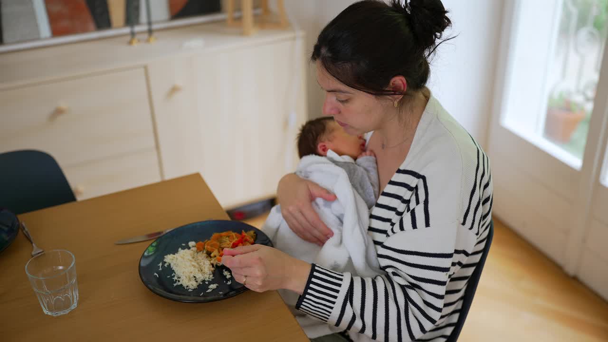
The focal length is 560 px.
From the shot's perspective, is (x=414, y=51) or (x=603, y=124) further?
(x=603, y=124)

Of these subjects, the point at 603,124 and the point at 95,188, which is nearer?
the point at 603,124

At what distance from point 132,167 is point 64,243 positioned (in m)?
1.34

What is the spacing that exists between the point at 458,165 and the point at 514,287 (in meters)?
1.43

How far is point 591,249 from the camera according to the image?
88.0 inches

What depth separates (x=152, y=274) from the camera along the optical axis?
45.7 inches

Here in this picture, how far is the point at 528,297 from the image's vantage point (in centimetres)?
228

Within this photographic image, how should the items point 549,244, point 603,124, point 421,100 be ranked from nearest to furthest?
point 421,100 → point 603,124 → point 549,244

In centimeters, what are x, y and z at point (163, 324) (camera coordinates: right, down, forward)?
(-26, 29, 105)

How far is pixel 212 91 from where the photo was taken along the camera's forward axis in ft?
8.56

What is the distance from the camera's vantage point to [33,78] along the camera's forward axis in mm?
2297

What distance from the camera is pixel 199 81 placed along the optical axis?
101 inches

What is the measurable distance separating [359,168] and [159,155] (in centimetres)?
152

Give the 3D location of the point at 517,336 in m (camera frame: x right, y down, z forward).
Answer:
(0.79, 0.61, 2.09)

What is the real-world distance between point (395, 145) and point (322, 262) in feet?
1.05

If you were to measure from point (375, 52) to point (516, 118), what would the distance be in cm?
174

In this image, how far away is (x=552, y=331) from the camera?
6.88ft

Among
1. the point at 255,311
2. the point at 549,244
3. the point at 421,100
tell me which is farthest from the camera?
the point at 549,244

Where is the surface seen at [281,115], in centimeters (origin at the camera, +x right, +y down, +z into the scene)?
(-11, -28, 281)

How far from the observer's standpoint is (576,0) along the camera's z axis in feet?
7.47

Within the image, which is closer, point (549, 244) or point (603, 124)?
point (603, 124)

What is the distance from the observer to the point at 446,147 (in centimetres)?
114

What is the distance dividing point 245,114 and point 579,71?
1486 millimetres
